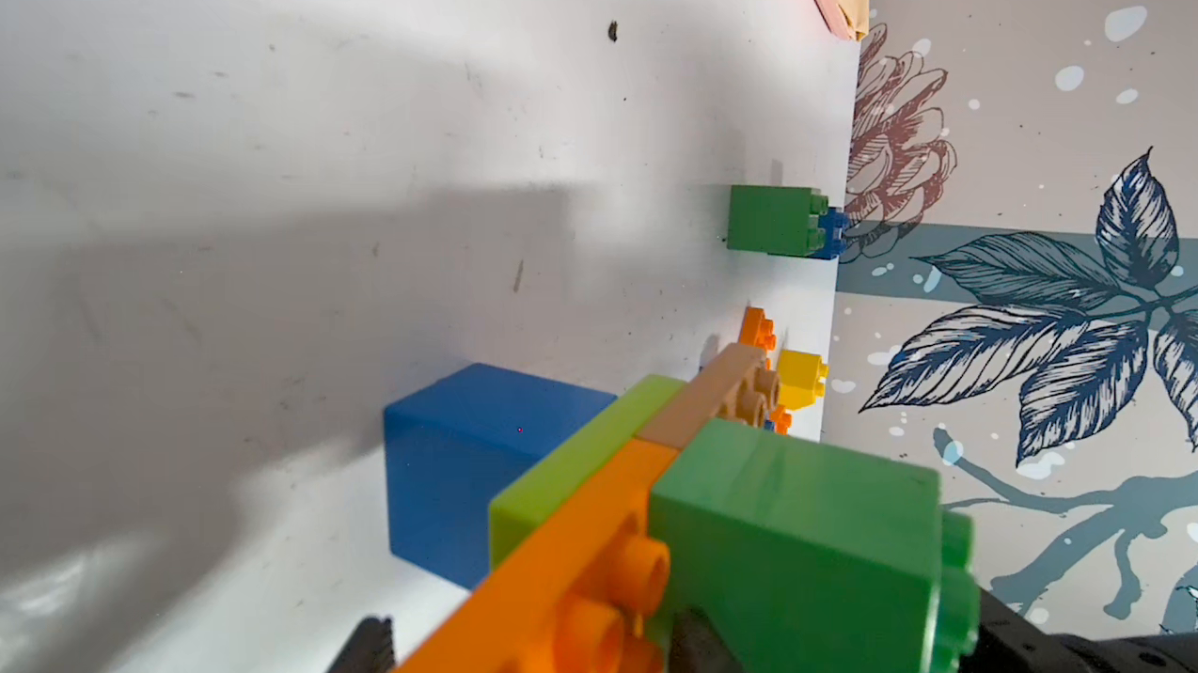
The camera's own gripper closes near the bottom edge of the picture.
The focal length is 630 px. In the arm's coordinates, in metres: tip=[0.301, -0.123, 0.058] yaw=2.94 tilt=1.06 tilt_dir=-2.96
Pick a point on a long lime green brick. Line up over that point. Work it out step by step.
Long lime green brick: pixel (570, 477)
Where the gripper would land: (527, 640)
Gap right in the picture ~ 0.014 m
Gap up in the picture ~ 0.018 m
Picture right, in the arm's axes = (cos(yaw), sin(yaw)) = (cos(2.94), sin(2.94)) = (-0.980, 0.200)
Picture up, in the arm's axes = (-sin(yaw), cos(yaw)) = (-0.200, -0.980)
Move = gap right * picture right + gap up * picture up = 0.014 * (-0.980, 0.200) + 0.018 * (-0.200, -0.980) = (-0.017, -0.015) m
Target = tip + move = (0.301, -0.123) + (-0.017, -0.015) = (0.284, -0.138) m
Length of the move = sqrt((-0.017)**2 + (-0.015)**2) = 0.023 m
Lined up before the move (within 0.02 m)? 0.023 >= 0.02, so no
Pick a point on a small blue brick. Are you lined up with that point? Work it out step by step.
Small blue brick: pixel (468, 461)
Where the gripper would land: (527, 640)
Gap right in the picture ~ 0.020 m (measured in the arm's xy plane; from this camera angle, the point appears left of the landing spot)
Gap up in the picture ~ 0.013 m
Picture right, in the arm's axes = (cos(yaw), sin(yaw)) = (cos(2.94), sin(2.94)) = (-0.980, 0.200)
Picture up, in the arm's axes = (-sin(yaw), cos(yaw)) = (-0.200, -0.980)
Move = gap right * picture right + gap up * picture up = 0.020 * (-0.980, 0.200) + 0.013 * (-0.200, -0.980) = (-0.022, -0.009) m
Target = tip + move = (0.301, -0.123) + (-0.022, -0.009) = (0.279, -0.132) m
Length of the move = sqrt((-0.022)**2 + (-0.009)**2) = 0.024 m
Lined up (within 0.02 m)? 0.024 >= 0.02, so no
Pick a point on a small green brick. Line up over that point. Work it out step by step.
Small green brick: pixel (809, 588)
Where the gripper would land: (527, 640)
Gap right in the picture ~ 0.013 m
Gap up in the picture ~ 0.012 m
Picture right, in the arm's axes = (cos(yaw), sin(yaw)) = (cos(2.94), sin(2.94)) = (-0.980, 0.200)
Picture up, in the arm's axes = (-sin(yaw), cos(yaw)) = (-0.200, -0.980)
Move = gap right * picture right + gap up * picture up = 0.013 * (-0.980, 0.200) + 0.012 * (-0.200, -0.980) = (-0.015, -0.009) m
Target = tip + move = (0.301, -0.123) + (-0.015, -0.009) = (0.286, -0.132) m
Length of the move = sqrt((-0.015)**2 + (-0.009)**2) = 0.017 m
Lined up before the move (within 0.02 m)? 0.017 < 0.02, so yes
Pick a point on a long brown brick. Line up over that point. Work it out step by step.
Long brown brick: pixel (696, 404)
Where the gripper would land: (527, 640)
Gap right in the picture ~ 0.050 m
Gap up in the picture ~ 0.021 m
Picture right, in the arm's axes = (cos(yaw), sin(yaw)) = (cos(2.94), sin(2.94)) = (-0.980, 0.200)
Picture up, in the arm's axes = (-sin(yaw), cos(yaw)) = (-0.200, -0.980)
Move = gap right * picture right + gap up * picture up = 0.050 * (-0.980, 0.200) + 0.021 * (-0.200, -0.980) = (-0.053, -0.011) m
Target = tip + move = (0.301, -0.123) + (-0.053, -0.011) = (0.248, -0.134) m
Length of the move = sqrt((-0.053)**2 + (-0.011)**2) = 0.054 m
Lined up before the move (within 0.02 m)? 0.054 >= 0.02, so no
